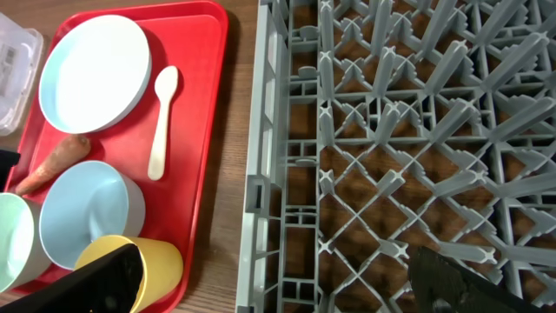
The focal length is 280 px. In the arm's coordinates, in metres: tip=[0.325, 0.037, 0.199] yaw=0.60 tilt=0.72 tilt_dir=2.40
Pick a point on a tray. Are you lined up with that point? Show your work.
Tray: at (184, 26)
Spot straight below the gripper: (313, 242)
Offset right in the picture ≈ -0.177 m
Offset up in the picture ≈ 0.293 m
Picture right, in the arm's axes = (cos(yaw), sin(yaw)) = (cos(0.60), sin(0.60)) = (0.825, 0.565)
Picture up, in the arm's axes = (-sin(yaw), cos(yaw)) = (-0.565, 0.825)
Move = offset right × picture right + offset up × picture up = -0.177 × (0.825, 0.565) + 0.293 × (-0.565, 0.825) = (-0.312, 0.142) m
Goal = tip + move = (0.325, 0.037) + (-0.312, 0.142) = (0.013, 0.179) m
Length of the move = √((-0.312)² + 0.142²) = 0.343 m
Lined up (within 0.02 m)? 0.343 ≥ 0.02, so no
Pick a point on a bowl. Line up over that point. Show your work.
Bowl: at (93, 207)
Spot straight below the gripper: (313, 242)
Offset right in the picture ≈ -0.281 m
Offset up in the picture ≈ 0.038 m
Picture right, in the arm's axes = (cos(yaw), sin(yaw)) = (cos(0.60), sin(0.60)) = (0.825, 0.565)
Picture up, in the arm's axes = (-sin(yaw), cos(yaw)) = (-0.565, 0.825)
Move = offset right × picture right + offset up × picture up = -0.281 × (0.825, 0.565) + 0.038 × (-0.565, 0.825) = (-0.253, -0.127) m
Goal = tip + move = (0.325, 0.037) + (-0.253, -0.127) = (0.072, -0.090) m
Length of the move = √((-0.253)² + (-0.127)²) = 0.283 m
Lined up to begin with (within 0.02 m)? 0.283 ≥ 0.02, so no
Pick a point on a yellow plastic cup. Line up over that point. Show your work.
Yellow plastic cup: at (161, 256)
Spot straight below the gripper: (313, 242)
Offset right in the picture ≈ -0.149 m
Offset up in the picture ≈ -0.016 m
Picture right, in the arm's axes = (cos(yaw), sin(yaw)) = (cos(0.60), sin(0.60)) = (0.825, 0.565)
Picture up, in the arm's axes = (-sin(yaw), cos(yaw)) = (-0.565, 0.825)
Move = offset right × picture right + offset up × picture up = -0.149 × (0.825, 0.565) + (-0.016) × (-0.565, 0.825) = (-0.114, -0.097) m
Goal = tip + move = (0.325, 0.037) + (-0.114, -0.097) = (0.211, -0.060) m
Length of the move = √((-0.114)² + (-0.097)²) = 0.150 m
Lined up to begin with (within 0.02 m)? 0.150 ≥ 0.02, so no
